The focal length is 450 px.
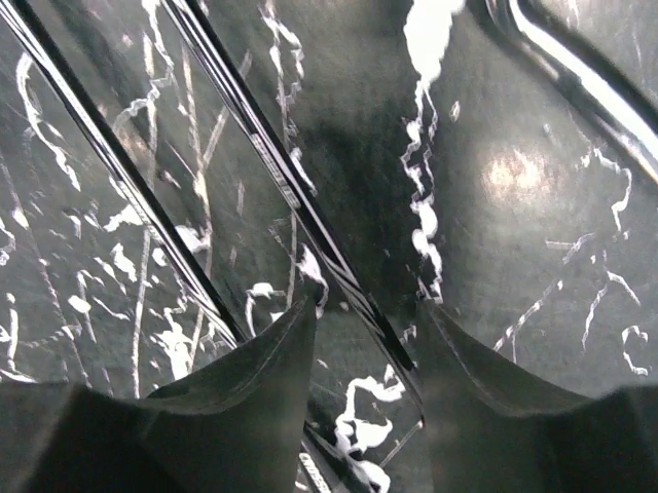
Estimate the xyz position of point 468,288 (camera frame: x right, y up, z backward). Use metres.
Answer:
(0.045, -0.014, -0.141)

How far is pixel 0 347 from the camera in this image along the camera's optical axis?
0.191 metres

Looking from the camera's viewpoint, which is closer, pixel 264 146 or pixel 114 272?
pixel 264 146

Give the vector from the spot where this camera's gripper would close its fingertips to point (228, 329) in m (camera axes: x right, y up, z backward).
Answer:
(-0.048, -0.009, -0.017)

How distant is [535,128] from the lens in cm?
11.3

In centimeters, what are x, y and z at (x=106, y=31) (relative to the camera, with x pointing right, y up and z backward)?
(-5.7, 5.5, -11.9)

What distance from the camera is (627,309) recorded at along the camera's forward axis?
0.136m

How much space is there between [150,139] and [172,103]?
0.044 ft

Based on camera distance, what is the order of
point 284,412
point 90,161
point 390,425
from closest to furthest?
point 284,412, point 90,161, point 390,425

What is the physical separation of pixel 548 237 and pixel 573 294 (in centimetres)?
2.4

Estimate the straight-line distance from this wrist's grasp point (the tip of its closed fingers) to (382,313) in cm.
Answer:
0.7

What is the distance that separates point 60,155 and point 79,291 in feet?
0.172

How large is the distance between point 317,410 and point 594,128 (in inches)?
5.63

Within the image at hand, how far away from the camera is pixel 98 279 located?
164 mm

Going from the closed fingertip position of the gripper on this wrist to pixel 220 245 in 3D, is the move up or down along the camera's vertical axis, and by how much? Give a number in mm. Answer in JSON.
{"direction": "up", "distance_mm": 22}

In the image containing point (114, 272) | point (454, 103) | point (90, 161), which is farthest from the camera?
point (114, 272)

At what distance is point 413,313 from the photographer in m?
0.150

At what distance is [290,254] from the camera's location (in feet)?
0.477

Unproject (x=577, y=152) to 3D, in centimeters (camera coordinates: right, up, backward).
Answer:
(6.7, 2.5, -11.4)

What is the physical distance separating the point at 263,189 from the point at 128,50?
0.050 metres

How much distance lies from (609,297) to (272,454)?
0.378 feet

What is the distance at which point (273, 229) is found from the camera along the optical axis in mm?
142

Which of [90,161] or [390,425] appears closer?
[90,161]

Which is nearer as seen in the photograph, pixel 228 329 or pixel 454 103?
pixel 454 103

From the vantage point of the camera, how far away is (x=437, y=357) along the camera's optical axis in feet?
0.318

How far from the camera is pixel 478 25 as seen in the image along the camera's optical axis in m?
0.103

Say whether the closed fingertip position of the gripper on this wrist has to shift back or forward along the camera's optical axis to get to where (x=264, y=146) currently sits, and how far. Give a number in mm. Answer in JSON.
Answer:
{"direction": "back", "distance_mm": 20}
